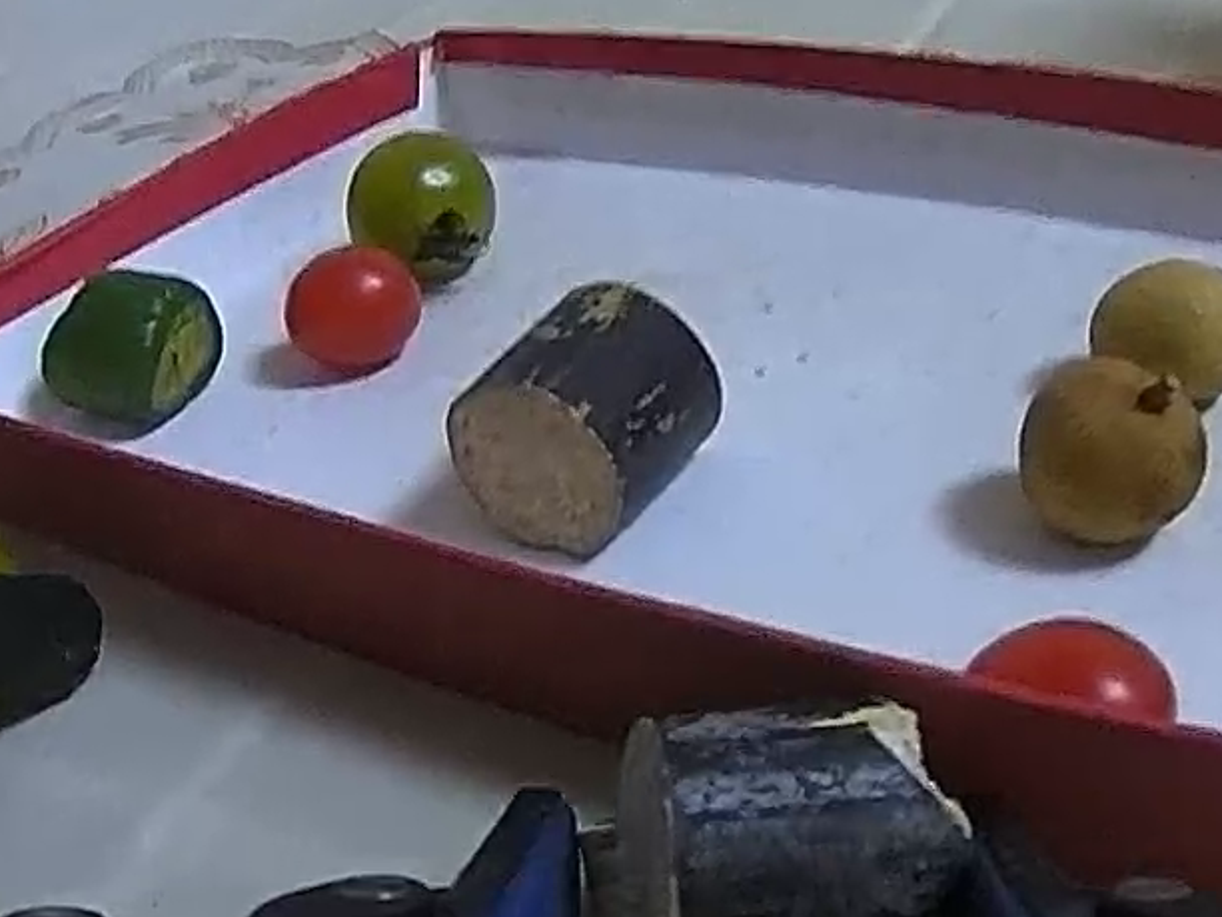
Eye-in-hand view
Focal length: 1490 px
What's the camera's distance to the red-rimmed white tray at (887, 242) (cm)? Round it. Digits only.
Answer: 33
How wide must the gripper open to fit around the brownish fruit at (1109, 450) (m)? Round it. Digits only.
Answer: 0.03
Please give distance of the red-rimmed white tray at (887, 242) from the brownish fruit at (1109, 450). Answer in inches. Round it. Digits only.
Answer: 5
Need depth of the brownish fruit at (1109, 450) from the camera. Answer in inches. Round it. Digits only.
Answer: 9
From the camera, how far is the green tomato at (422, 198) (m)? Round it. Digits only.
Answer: 0.32
